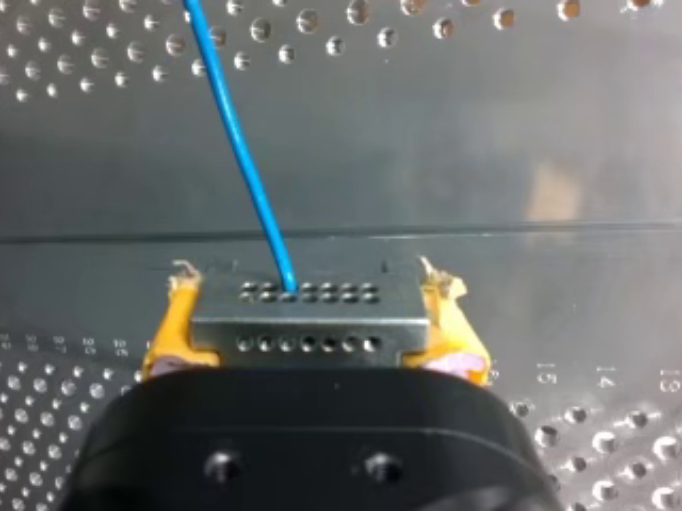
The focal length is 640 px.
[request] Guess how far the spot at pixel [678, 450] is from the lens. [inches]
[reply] ~9.0 in
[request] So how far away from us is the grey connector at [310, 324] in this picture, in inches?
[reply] ~4.4 in
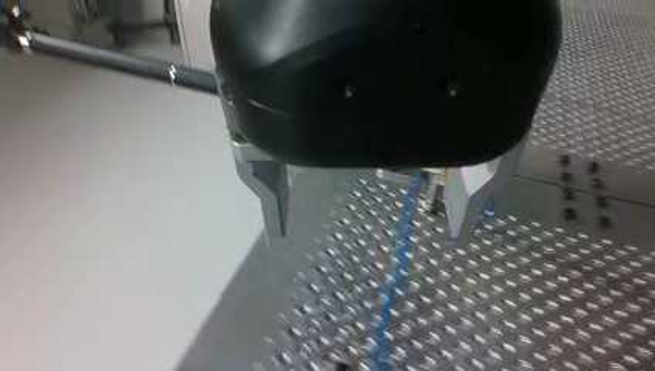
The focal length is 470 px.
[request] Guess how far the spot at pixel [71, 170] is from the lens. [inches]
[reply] ~58.4 in
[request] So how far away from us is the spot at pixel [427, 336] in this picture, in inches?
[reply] ~13.0 in
